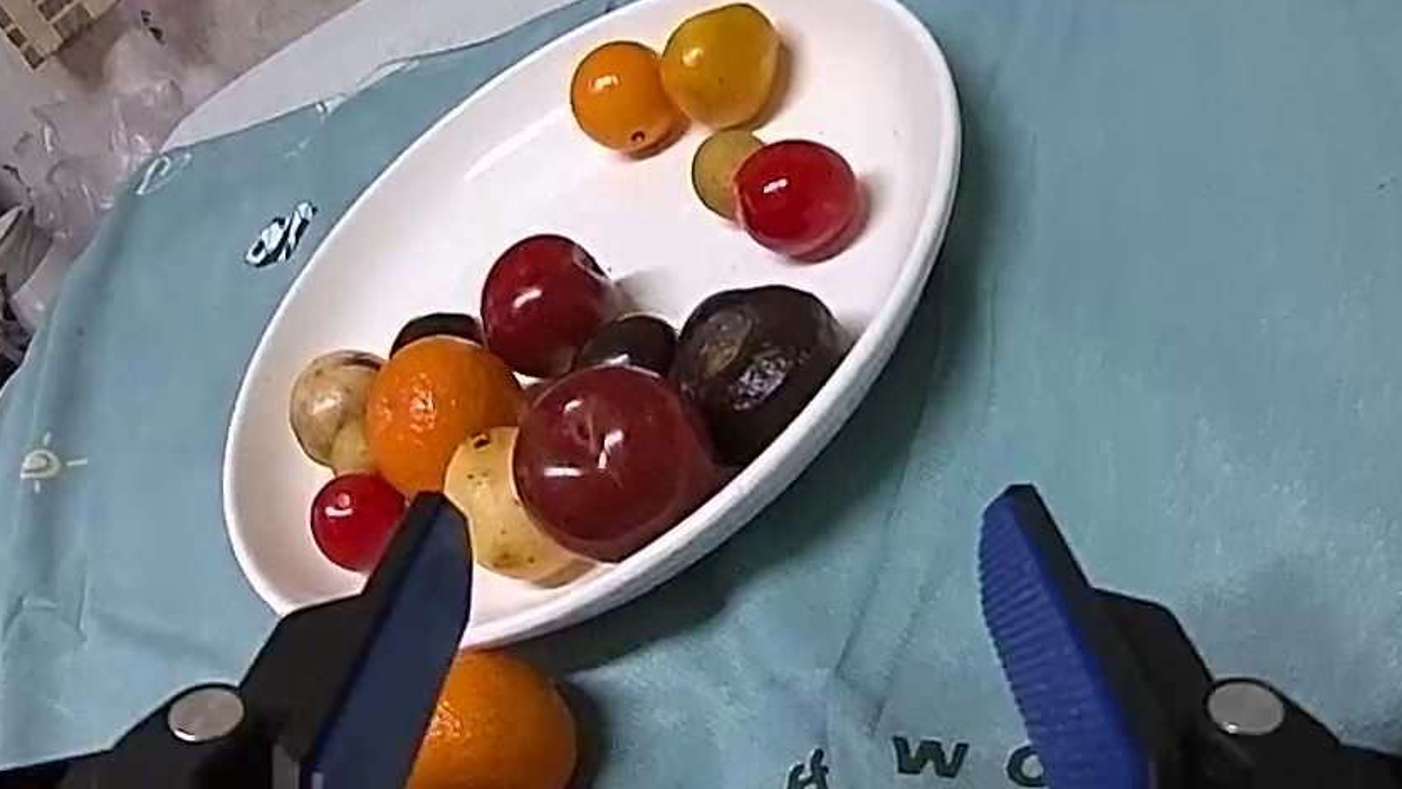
### Is the dark fruit seen at (610, 457) too wide for fingers limited to a 22 mm opening?
yes

### which direction in depth does the white oval plate seen at (507, 170) travel to get to the dark fruit seen at (610, 457): farther from the camera or closer to it?
closer

### To get to the white oval plate seen at (507, 170), what vertical direction in the photo does the dark fruit seen at (610, 457) need to move in?
up

